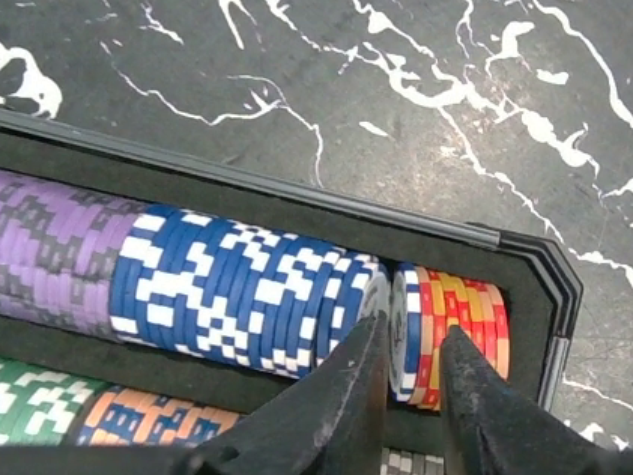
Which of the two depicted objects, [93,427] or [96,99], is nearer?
[93,427]

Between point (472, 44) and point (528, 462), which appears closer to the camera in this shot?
point (528, 462)

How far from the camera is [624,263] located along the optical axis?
0.225 m

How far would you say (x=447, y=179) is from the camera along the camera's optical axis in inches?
9.21

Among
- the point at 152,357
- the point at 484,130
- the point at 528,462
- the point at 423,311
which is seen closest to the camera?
the point at 528,462

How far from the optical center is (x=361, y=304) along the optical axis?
0.566 ft

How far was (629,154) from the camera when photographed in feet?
0.742

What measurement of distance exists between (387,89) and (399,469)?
0.134 meters

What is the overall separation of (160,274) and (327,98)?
0.327 ft

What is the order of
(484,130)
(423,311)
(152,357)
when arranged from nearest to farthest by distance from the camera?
1. (423,311)
2. (152,357)
3. (484,130)

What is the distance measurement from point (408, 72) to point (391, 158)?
3.2cm

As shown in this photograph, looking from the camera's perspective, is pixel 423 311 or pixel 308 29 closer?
pixel 423 311

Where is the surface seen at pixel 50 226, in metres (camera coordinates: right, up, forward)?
(-0.067, 0.003, 0.180)

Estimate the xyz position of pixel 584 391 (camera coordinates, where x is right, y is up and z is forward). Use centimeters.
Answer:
(9.8, -5.6, 22.5)

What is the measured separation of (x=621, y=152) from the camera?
227 mm

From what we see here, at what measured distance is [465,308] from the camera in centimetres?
16.7

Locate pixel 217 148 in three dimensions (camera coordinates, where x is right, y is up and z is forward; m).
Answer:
(-0.035, 0.032, 0.245)

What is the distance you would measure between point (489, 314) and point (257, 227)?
6.9 centimetres

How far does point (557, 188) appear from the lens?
0.751ft

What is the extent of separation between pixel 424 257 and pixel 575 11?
120mm

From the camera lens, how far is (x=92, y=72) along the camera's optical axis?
0.251 m

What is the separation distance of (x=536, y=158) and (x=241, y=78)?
0.111 meters

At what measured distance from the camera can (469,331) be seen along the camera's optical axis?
0.164 m
